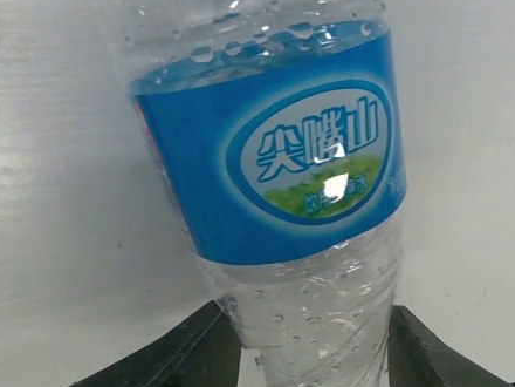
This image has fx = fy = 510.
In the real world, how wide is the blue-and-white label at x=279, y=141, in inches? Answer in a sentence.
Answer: The breadth of the blue-and-white label at x=279, y=141 is about 2.0in.
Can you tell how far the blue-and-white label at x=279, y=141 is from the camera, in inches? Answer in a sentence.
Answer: The distance from the camera to the blue-and-white label at x=279, y=141 is 3.8in.
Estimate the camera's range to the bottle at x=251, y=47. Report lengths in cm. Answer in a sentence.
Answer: The bottle at x=251, y=47 lies at roughly 9.4cm from the camera.
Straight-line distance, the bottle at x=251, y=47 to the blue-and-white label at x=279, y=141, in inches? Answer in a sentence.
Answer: The distance from the bottle at x=251, y=47 to the blue-and-white label at x=279, y=141 is 0.7in.
